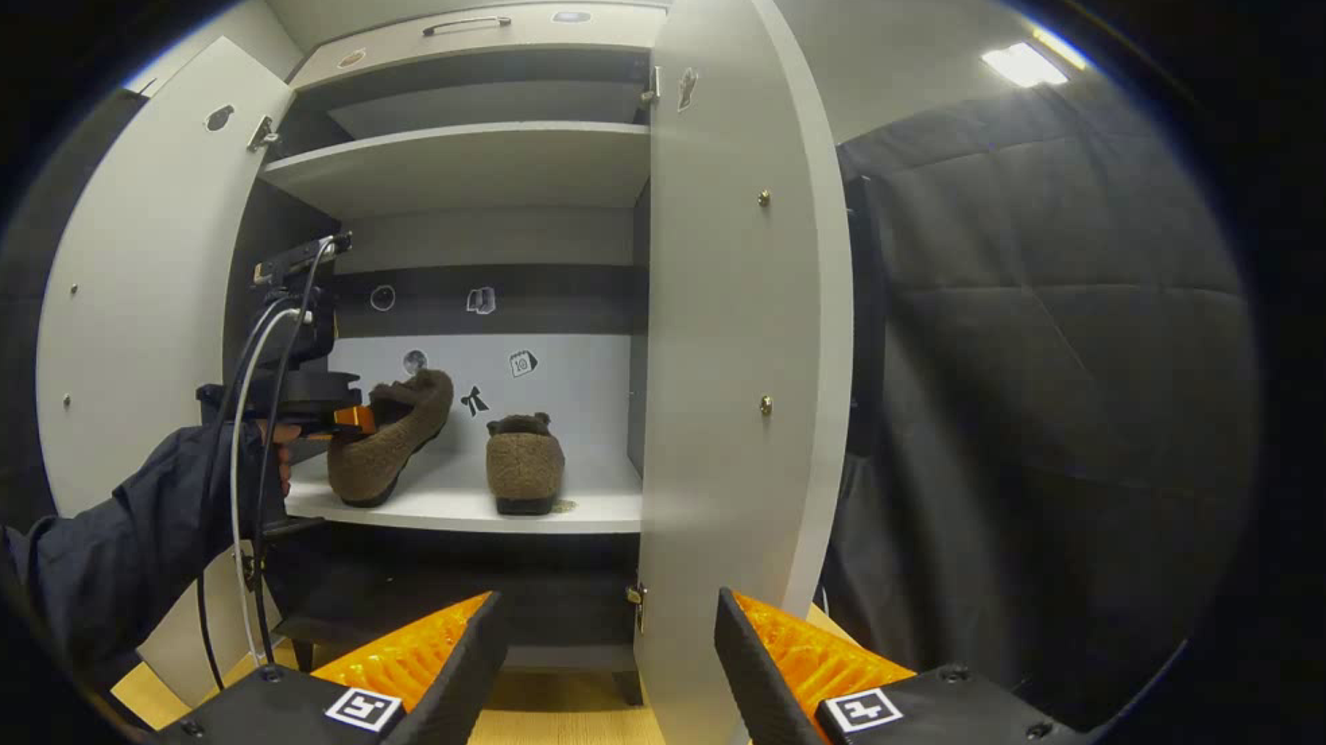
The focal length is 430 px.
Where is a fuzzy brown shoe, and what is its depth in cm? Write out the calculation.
Position in the image: (524, 454)
Edges: (487, 463), (563, 463)
Size in the image = 563 − 487 = 76 px
True size ≈ 7.7 cm
Depth = focal length × true size / size in the image = 430 × 7.7 / 76 = 43.6 cm
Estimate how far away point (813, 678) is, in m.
0.083
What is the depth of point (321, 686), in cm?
6.3
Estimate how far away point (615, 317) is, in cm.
65.2
